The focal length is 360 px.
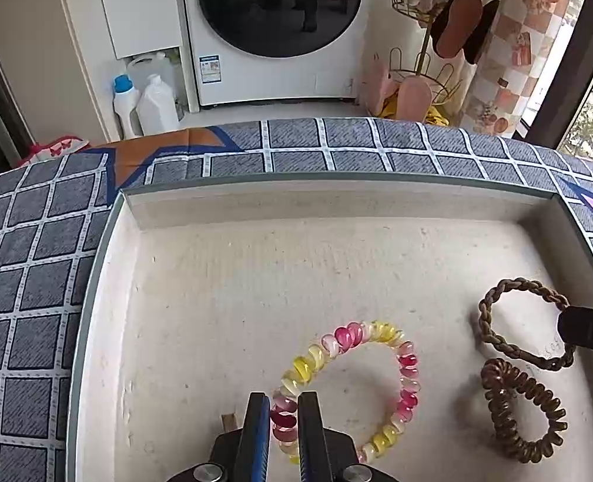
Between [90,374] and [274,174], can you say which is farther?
[274,174]

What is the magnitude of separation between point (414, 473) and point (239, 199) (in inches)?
6.60

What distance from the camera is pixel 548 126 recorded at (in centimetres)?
90.0

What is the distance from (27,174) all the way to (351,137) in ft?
0.91

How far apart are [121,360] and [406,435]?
0.468ft

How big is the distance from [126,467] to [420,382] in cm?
14.5

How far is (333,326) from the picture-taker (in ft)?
0.57

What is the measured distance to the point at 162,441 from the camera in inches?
5.34

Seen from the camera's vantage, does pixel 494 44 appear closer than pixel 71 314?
No

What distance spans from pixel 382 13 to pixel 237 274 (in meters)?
1.18

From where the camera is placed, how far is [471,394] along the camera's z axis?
0.15 metres

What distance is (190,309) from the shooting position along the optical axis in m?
0.18

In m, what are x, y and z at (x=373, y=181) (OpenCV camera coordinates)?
(0.043, -0.035, 0.202)

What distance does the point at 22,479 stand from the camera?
0.12 m

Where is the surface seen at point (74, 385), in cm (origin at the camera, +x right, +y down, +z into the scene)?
(-9.3, 5.6, 12.1)

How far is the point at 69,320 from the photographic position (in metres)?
0.17

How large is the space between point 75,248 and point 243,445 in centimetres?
18.9

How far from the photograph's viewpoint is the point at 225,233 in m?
0.21

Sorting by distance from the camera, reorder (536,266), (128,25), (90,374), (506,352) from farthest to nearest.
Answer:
1. (128,25)
2. (536,266)
3. (506,352)
4. (90,374)

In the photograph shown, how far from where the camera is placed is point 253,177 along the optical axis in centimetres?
19.8

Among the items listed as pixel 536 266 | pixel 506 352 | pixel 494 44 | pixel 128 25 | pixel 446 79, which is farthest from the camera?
pixel 446 79

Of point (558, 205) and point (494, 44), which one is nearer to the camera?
point (558, 205)

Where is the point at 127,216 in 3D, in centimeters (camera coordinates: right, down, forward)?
(-9.6, -1.7, 19.2)
